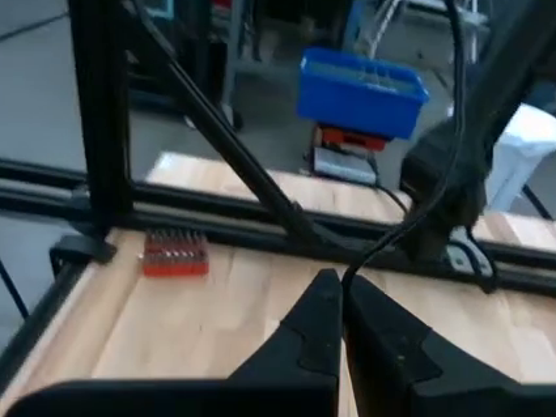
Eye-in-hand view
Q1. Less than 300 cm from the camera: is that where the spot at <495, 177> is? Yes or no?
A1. yes

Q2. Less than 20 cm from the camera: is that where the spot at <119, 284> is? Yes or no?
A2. no

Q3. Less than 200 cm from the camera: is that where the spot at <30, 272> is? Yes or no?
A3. yes

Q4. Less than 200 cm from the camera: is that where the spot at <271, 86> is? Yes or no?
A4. no

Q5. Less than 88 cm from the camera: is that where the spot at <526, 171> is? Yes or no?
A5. no

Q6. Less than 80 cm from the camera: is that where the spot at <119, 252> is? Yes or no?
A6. yes

